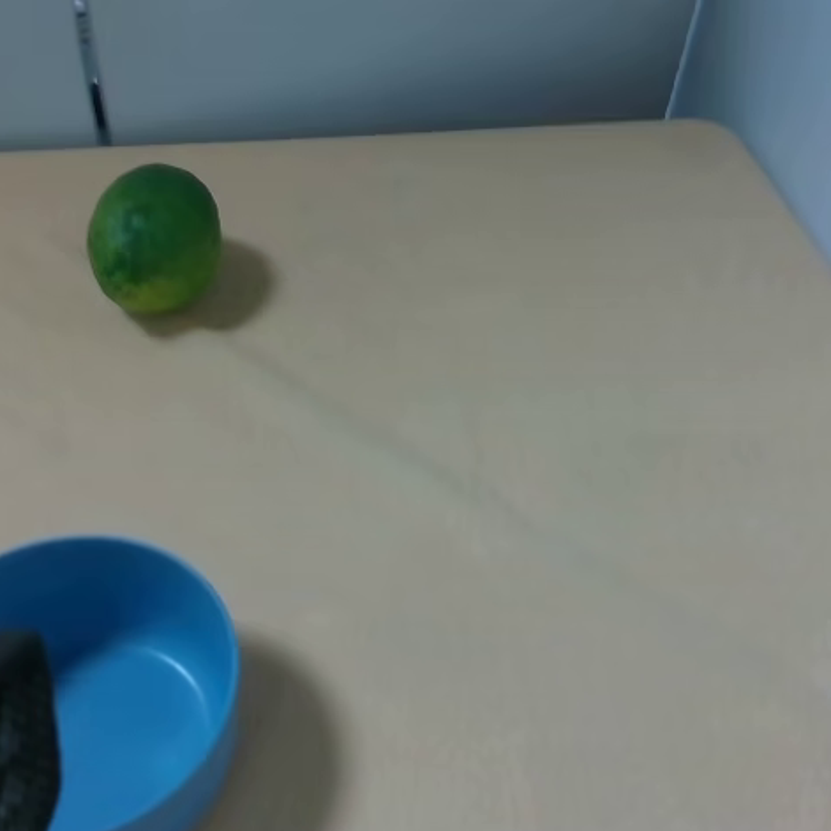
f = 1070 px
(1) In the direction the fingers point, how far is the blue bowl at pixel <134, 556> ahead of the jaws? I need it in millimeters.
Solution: 244
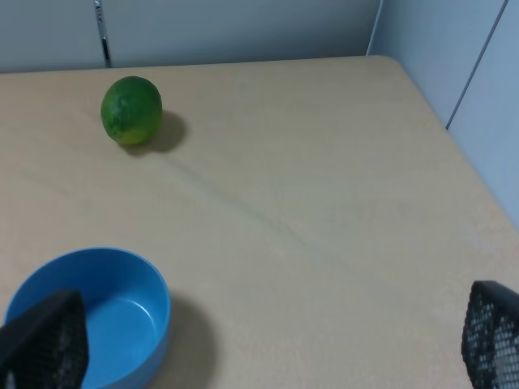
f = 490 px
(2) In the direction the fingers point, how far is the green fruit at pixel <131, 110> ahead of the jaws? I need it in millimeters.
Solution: 410
